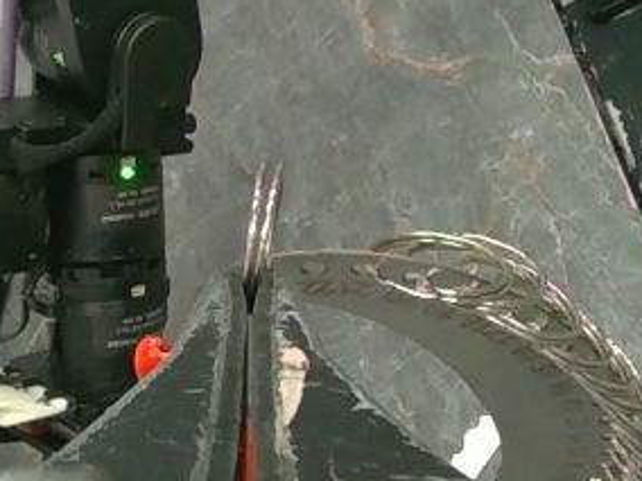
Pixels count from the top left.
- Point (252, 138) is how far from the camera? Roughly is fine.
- 26 in or so.
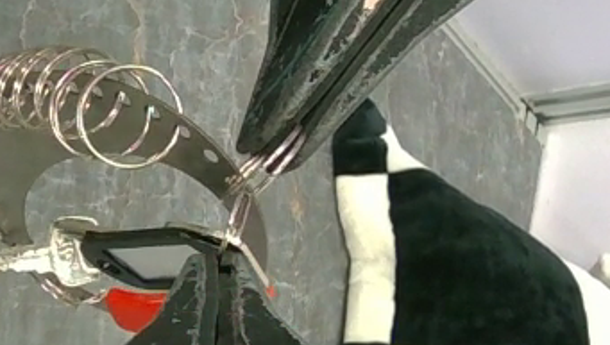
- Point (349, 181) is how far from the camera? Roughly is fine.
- 25 in or so.
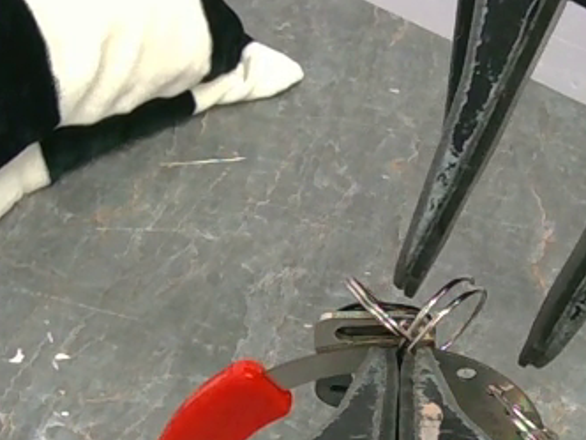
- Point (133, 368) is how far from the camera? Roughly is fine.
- 19 in or so.
